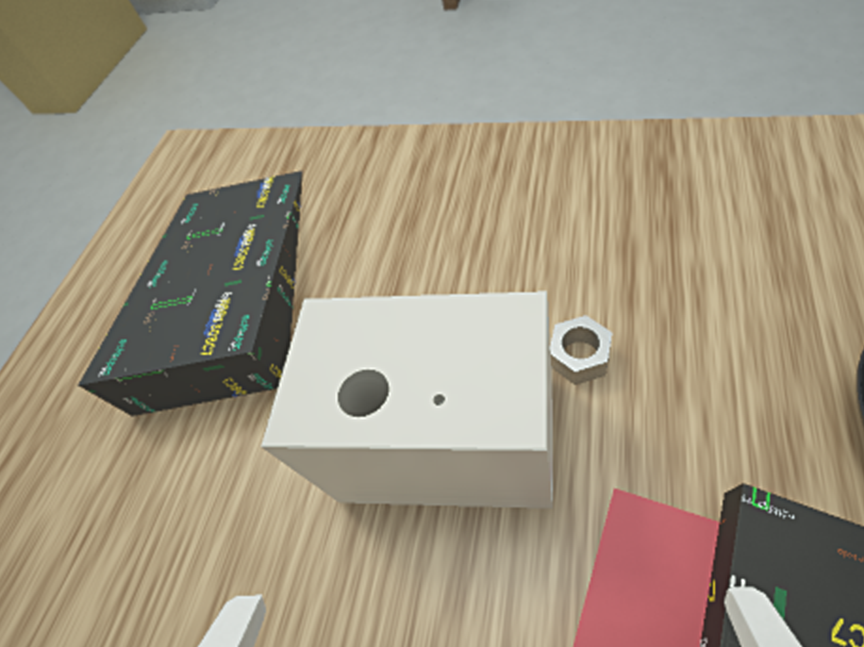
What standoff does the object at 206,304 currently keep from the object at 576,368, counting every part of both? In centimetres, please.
12.9

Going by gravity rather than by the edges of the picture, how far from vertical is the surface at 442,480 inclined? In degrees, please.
0

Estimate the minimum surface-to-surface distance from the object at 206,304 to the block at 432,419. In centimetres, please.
3.9

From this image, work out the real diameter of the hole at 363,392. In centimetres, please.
1.7

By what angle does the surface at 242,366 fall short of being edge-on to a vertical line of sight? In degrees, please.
0

